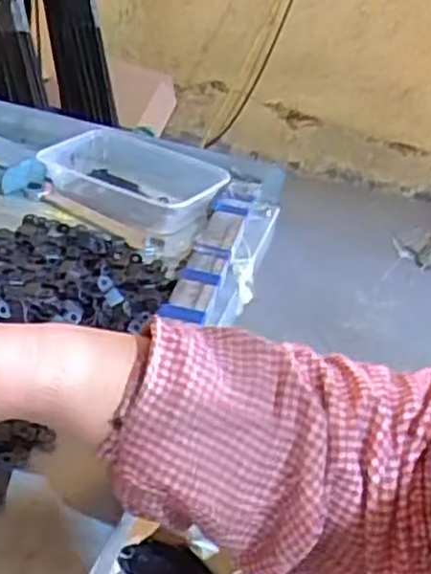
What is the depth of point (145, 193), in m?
0.695
